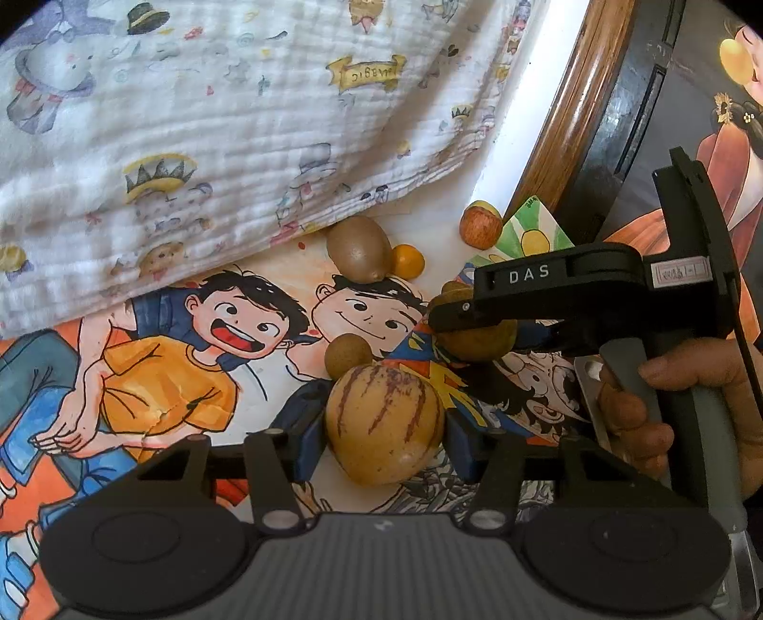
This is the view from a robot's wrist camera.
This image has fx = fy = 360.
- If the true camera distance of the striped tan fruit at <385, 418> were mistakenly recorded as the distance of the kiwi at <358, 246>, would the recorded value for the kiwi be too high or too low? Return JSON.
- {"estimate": "too low"}
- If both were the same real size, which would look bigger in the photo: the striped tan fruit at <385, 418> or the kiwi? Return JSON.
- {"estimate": "the striped tan fruit"}
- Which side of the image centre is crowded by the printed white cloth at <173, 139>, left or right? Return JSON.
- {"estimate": "left"}
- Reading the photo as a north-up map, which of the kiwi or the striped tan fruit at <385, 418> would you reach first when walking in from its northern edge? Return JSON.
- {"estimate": "the kiwi"}
